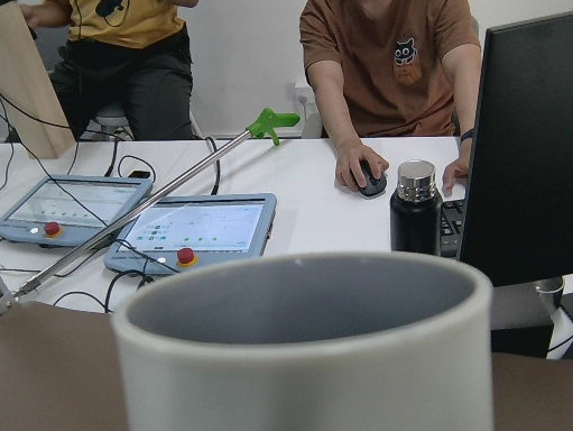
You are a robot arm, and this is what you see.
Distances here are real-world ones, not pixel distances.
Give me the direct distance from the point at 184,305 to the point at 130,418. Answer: Roughly 43 millimetres.
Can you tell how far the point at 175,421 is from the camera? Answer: Roughly 104 millimetres.
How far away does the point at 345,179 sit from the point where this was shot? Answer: Roughly 1064 millimetres.
